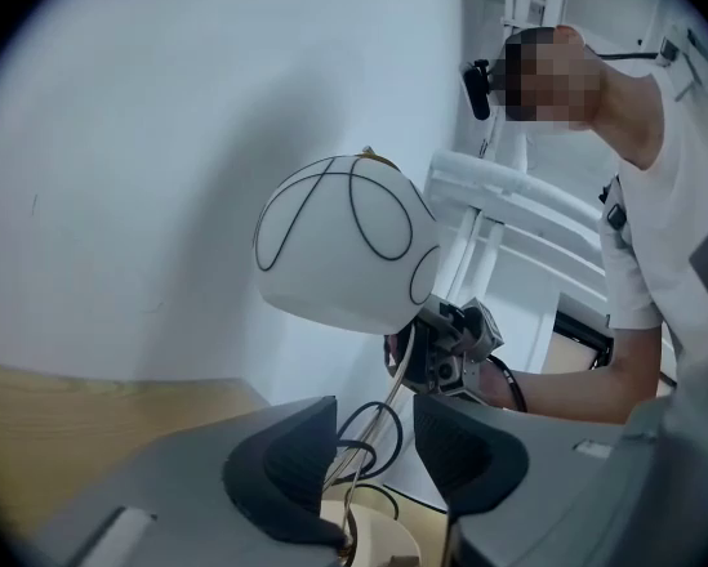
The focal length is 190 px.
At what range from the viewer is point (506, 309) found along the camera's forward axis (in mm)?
1125

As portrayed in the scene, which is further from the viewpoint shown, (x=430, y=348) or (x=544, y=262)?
(x=544, y=262)

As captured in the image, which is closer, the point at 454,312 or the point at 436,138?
the point at 454,312

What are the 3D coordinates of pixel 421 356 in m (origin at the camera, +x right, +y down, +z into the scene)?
(0.079, 0.087, 0.214)

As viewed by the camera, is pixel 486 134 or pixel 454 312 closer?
pixel 454 312

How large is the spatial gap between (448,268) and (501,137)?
51.57 inches

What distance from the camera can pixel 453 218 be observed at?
1.386 meters

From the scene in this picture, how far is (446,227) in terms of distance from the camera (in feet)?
4.640

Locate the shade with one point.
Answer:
[342,254]

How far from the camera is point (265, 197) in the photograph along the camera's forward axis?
0.285 metres

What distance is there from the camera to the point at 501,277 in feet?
3.927

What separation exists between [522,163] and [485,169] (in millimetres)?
342

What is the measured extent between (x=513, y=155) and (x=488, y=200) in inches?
15.37

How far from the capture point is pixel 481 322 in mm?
216

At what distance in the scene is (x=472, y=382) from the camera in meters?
0.178

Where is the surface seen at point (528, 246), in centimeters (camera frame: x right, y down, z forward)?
(131.4, -29.7, 115.7)

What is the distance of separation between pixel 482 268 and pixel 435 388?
113.4 cm

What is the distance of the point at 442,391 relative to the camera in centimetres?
18.9
